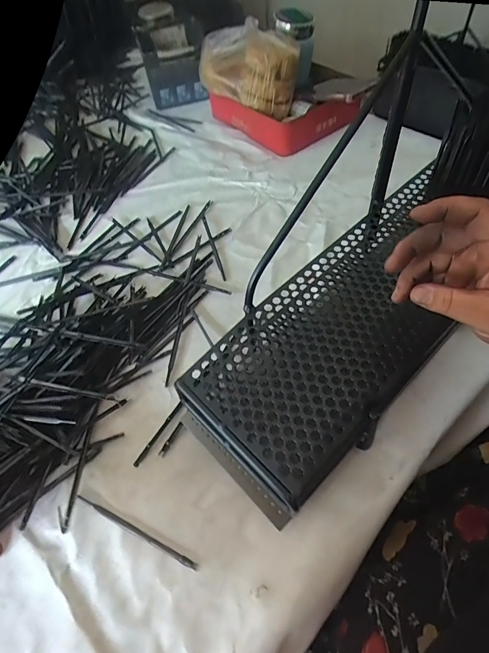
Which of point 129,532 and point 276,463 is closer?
point 276,463

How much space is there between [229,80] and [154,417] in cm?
57.8

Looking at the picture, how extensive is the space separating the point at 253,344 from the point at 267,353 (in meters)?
0.017

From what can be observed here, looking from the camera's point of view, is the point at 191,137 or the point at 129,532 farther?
the point at 191,137

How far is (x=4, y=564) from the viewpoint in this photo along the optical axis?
34.3 centimetres

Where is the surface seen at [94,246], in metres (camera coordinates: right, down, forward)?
(-0.223, -0.119, 0.561)

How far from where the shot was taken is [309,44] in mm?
639

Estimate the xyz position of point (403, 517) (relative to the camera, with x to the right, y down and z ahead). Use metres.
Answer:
(0.149, 0.179, 0.354)

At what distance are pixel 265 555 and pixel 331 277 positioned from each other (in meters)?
0.265

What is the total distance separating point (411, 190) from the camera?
0.443 metres

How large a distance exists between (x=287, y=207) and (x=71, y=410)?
404 millimetres

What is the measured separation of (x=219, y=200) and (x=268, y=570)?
496 mm

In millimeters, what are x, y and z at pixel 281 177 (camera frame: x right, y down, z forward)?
(60, -239, 606)

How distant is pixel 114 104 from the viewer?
79.6cm

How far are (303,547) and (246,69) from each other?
0.697 metres

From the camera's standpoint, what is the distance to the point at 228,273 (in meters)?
0.509

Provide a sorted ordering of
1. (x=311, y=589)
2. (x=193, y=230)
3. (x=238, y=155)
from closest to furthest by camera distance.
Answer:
(x=311, y=589)
(x=193, y=230)
(x=238, y=155)

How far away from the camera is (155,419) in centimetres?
40.3

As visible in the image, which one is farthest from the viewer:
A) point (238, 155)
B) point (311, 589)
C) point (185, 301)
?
point (238, 155)

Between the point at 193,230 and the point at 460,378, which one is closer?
the point at 460,378

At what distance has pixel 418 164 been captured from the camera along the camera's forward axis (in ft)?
1.988

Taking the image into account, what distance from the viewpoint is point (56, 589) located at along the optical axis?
327 millimetres

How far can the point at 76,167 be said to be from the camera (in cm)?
68.0
